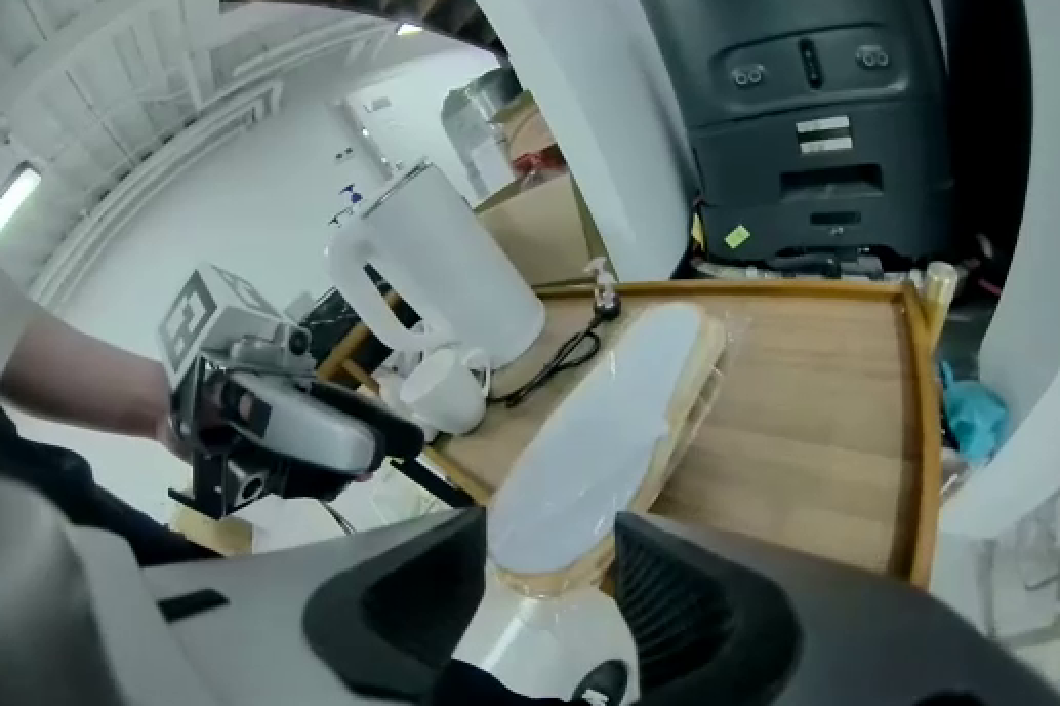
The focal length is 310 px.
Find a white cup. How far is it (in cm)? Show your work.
Location: (439, 395)
Edge pixels: (436, 428), (452, 347)
Apparent size = sqrt((452 - 436)^2 + (428 - 347)^2) = 83 px
Real size ≈ 9.2 cm
Depth = focal length * real size / apparent size = 310 * 9.2 / 83 = 34.4 cm
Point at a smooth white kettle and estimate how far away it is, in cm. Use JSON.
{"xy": [417, 230], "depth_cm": 29.9}
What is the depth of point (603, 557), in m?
0.156
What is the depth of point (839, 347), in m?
0.186
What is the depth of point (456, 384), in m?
0.323
